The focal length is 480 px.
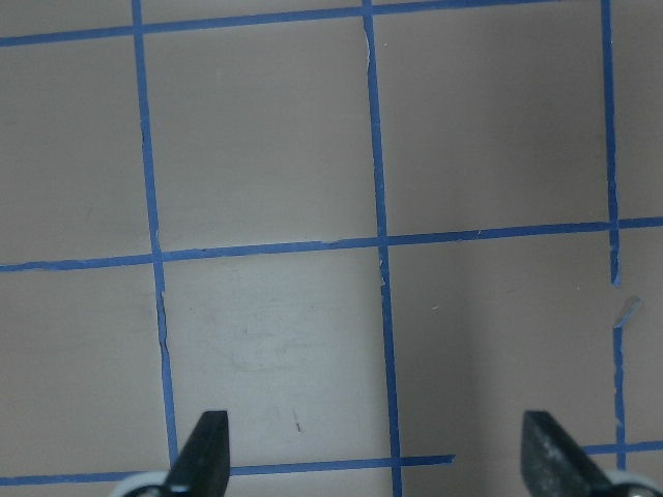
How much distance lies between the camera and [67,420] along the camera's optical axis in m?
0.528

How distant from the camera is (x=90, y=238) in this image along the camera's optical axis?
51.7 centimetres

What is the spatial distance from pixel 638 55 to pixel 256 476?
602 mm

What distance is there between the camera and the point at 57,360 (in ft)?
1.721

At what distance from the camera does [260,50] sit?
0.502 metres

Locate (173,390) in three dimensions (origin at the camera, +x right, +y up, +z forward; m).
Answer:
(-0.175, -0.153, 0.524)

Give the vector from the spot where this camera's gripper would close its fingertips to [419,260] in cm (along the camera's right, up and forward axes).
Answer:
(7.7, 4.7, 34.9)

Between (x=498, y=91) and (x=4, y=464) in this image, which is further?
(x=4, y=464)

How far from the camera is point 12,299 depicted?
1.712 feet

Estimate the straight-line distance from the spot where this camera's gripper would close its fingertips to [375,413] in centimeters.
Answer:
38.0

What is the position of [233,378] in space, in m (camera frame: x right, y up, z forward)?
(-0.109, -0.139, 0.522)

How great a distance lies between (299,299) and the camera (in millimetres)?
515

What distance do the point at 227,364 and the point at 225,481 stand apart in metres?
0.392

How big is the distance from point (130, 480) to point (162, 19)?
1.643ft

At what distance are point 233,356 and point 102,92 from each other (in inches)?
12.36

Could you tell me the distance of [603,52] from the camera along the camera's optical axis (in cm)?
49.3

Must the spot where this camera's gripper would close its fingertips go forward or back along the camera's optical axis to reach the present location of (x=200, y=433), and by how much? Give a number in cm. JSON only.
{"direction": "back", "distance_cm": 3.0}

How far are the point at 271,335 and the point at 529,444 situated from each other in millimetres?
400

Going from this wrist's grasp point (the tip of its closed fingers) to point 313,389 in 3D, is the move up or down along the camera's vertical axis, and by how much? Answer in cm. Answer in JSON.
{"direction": "down", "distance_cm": 9.4}

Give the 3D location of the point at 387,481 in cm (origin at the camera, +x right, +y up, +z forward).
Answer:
(5.8, -25.3, 52.4)

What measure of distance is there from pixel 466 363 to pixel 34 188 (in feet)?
1.640

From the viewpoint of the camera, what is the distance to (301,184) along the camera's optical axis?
50.8 centimetres

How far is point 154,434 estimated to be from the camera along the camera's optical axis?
527 millimetres
